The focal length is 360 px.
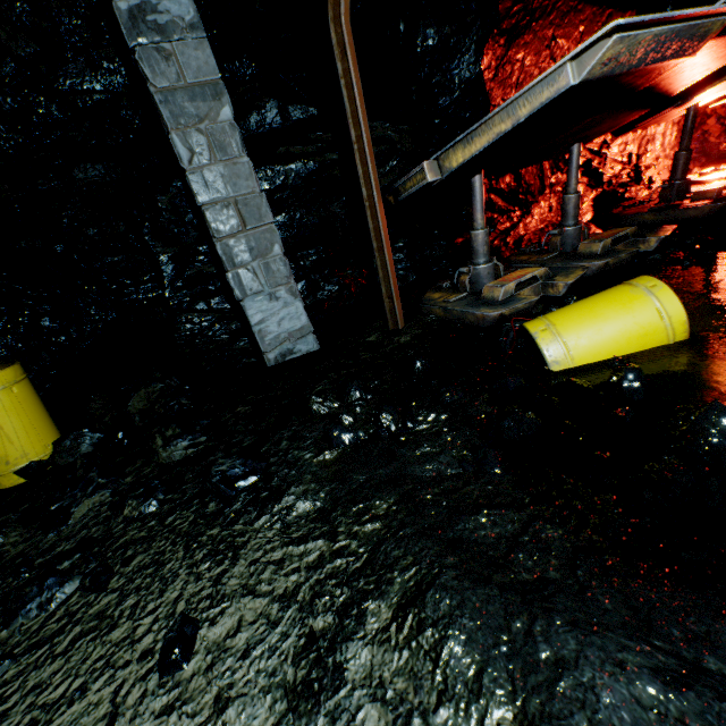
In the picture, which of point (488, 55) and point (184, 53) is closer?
point (184, 53)

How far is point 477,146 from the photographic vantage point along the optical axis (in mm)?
3412

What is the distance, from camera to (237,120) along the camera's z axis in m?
6.07

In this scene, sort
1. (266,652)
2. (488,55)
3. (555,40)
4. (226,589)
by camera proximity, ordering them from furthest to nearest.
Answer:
(555,40) → (488,55) → (226,589) → (266,652)

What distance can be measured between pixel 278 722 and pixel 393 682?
448 mm

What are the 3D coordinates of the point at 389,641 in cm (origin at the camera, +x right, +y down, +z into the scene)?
(11, 111, 145)

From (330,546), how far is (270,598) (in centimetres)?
39

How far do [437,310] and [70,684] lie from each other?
15.3ft

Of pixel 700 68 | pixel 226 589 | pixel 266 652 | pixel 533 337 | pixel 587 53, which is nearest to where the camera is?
pixel 266 652

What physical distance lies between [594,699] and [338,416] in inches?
97.3

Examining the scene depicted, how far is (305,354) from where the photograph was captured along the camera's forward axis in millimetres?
5293

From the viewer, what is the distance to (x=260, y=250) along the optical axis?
4.78 meters

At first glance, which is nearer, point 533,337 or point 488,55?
point 533,337

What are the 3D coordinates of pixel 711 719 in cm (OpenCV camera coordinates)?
(98, 100, 101)

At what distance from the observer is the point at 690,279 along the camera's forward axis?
14.2 feet

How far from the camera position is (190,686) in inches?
59.7

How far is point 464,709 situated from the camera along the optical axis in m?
1.17

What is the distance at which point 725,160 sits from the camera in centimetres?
995

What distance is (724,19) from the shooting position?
2793 millimetres

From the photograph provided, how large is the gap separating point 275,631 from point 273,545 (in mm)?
532

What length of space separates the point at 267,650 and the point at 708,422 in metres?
2.64

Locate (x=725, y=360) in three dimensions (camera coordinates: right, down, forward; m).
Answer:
(2.81, -0.02, 2.81)

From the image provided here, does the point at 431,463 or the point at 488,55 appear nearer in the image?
the point at 431,463
